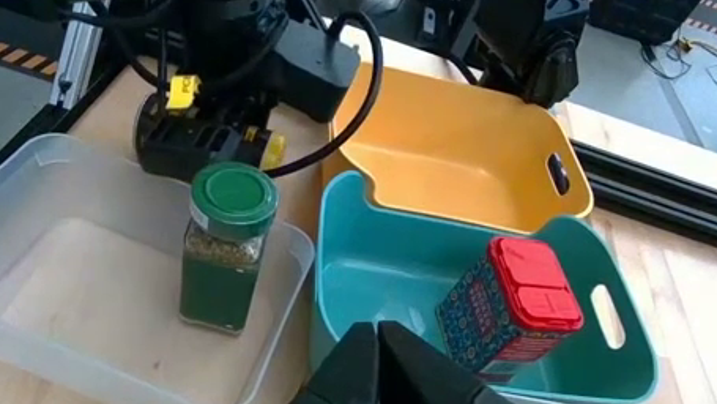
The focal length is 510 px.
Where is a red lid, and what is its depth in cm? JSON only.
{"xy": [544, 303], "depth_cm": 29.8}
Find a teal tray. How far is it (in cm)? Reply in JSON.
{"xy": [396, 254], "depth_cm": 39.4}
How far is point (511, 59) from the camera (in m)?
0.42
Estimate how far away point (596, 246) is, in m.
0.35
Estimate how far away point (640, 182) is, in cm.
54.6
